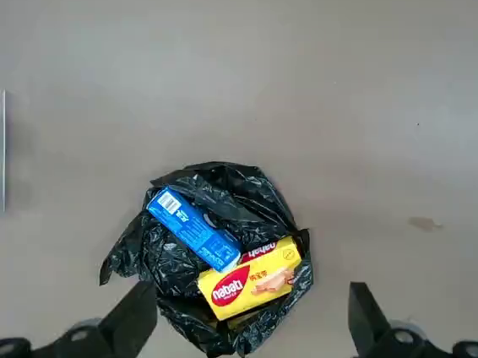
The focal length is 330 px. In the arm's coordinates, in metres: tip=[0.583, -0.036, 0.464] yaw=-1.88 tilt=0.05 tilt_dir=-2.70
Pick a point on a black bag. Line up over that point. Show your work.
Black bag: at (239, 199)
Going straight down, the gripper lands at: (263, 168)
Offset right in the image ≈ -0.045 m
Offset up in the image ≈ -0.054 m
Image right, in the arm's axes = (cos(yaw), sin(yaw)) = (cos(-1.88), sin(-1.88)) = (-0.304, -0.953)
Image up, in the arm's axes = (-sin(yaw), cos(yaw)) = (0.953, -0.304)
Move = offset right · image right + offset up · image up = -0.045 · (-0.304, -0.953) + (-0.054) · (0.953, -0.304) = (-0.038, 0.059) m
New position = tip + move = (0.583, -0.036) + (-0.038, 0.059) = (0.545, 0.023) m
Distance to move = √((-0.038)² + 0.059²) = 0.070 m
Already lined up (within 0.02 m)? 0.070 ≥ 0.02, so no
